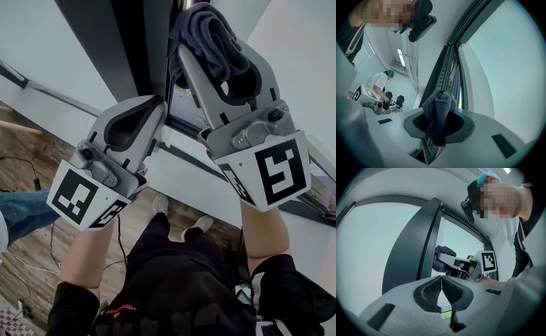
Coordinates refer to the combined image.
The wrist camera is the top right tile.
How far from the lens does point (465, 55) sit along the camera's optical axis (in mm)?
254

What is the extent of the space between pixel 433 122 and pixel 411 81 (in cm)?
259.2

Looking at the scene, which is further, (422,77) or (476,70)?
(422,77)

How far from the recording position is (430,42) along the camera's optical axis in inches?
16.14

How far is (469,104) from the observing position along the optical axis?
15.5 cm

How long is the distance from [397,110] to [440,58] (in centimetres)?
178.6

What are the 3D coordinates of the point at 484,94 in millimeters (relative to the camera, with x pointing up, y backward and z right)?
(-41, -128, 145)

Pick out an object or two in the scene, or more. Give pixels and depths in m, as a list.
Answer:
- frame channel (447,66): 0.193 m
- cloth (439,108): 0.064 m

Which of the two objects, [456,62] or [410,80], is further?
[410,80]

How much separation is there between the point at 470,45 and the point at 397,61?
4.30 m

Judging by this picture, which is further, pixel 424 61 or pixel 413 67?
pixel 413 67

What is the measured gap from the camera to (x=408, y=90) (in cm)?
329.0

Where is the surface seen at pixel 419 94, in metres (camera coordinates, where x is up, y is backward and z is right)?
(-0.679, -2.676, -1.224)

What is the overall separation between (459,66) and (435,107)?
0.21m

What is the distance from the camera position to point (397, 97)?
108.58 inches

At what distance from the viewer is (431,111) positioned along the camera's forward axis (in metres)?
0.07

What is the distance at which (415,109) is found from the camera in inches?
2.95

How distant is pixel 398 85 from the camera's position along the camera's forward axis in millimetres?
3124
